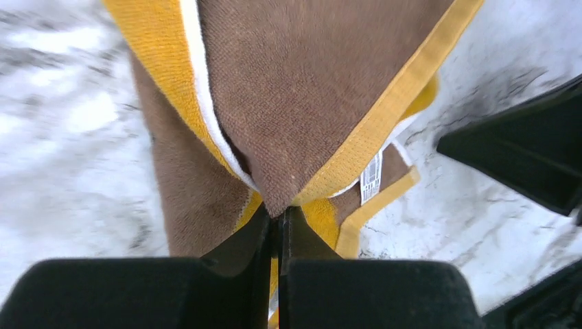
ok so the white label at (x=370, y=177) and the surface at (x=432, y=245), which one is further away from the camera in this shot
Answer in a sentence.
The surface at (x=432, y=245) sits farther back.
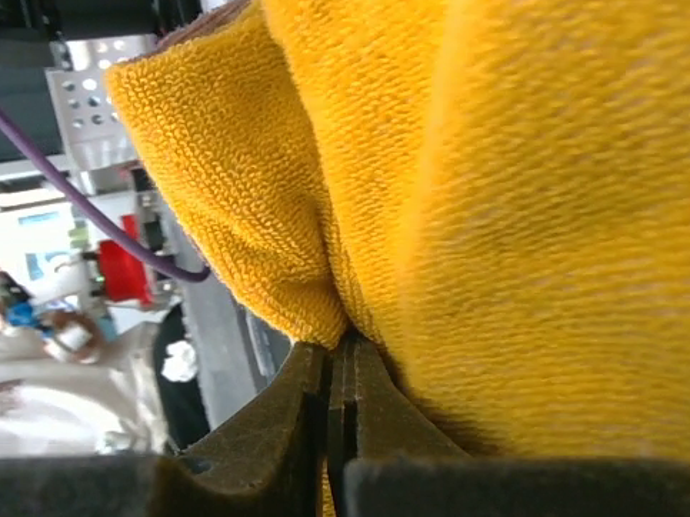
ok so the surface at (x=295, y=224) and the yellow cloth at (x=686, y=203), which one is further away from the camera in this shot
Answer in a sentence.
The surface at (x=295, y=224) sits farther back.
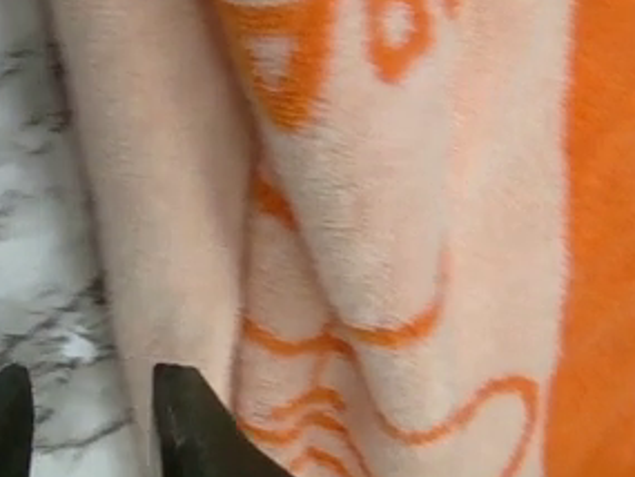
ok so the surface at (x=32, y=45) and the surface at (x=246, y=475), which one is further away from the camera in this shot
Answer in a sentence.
The surface at (x=32, y=45) sits farther back.
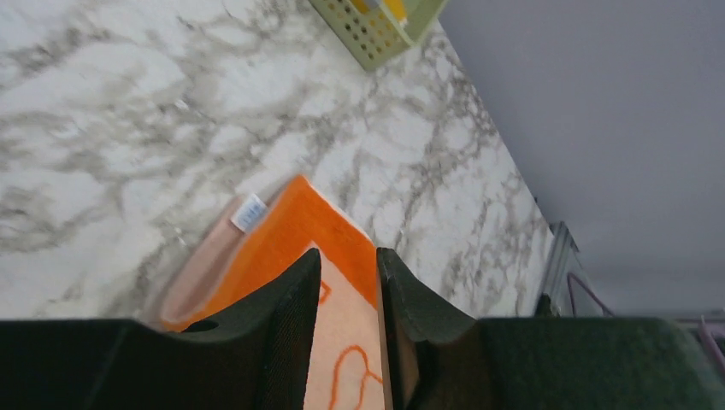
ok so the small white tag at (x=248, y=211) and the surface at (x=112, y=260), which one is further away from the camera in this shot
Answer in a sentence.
The small white tag at (x=248, y=211) sits farther back.
